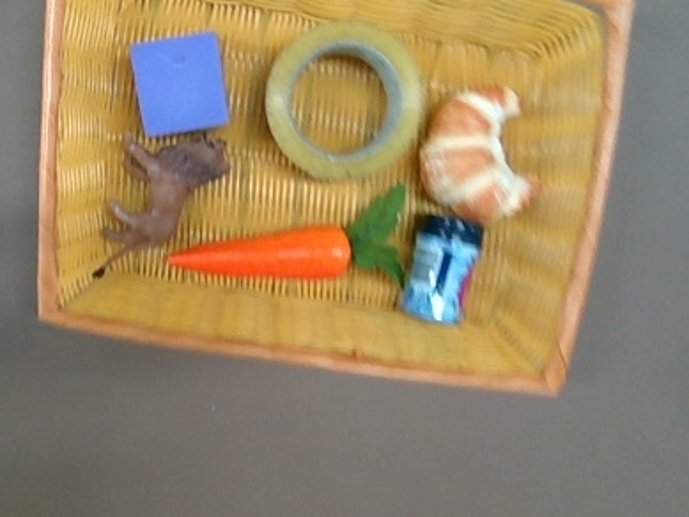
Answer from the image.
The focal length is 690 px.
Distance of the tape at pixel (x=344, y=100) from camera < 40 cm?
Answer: No.
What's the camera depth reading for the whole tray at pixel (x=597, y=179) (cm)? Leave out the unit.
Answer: 51.3
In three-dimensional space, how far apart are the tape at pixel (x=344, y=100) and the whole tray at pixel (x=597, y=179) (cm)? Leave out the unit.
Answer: 19.4
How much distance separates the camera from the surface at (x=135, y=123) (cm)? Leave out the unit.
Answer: 52.0
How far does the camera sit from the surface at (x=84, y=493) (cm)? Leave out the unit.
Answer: 56.0
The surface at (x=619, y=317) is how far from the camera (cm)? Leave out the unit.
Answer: 59.0
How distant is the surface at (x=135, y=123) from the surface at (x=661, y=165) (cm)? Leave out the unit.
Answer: 41.5
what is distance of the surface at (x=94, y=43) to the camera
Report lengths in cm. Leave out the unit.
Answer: 48.9
